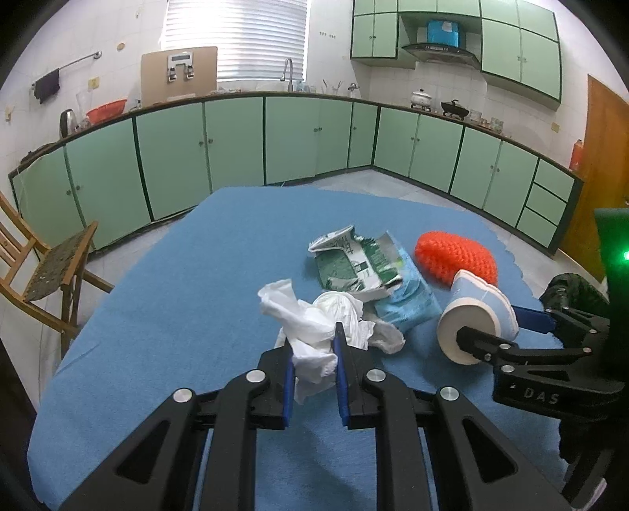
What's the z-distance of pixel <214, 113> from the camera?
1162 millimeters
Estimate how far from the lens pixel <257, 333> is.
197 millimeters
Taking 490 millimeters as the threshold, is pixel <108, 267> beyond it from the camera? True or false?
true
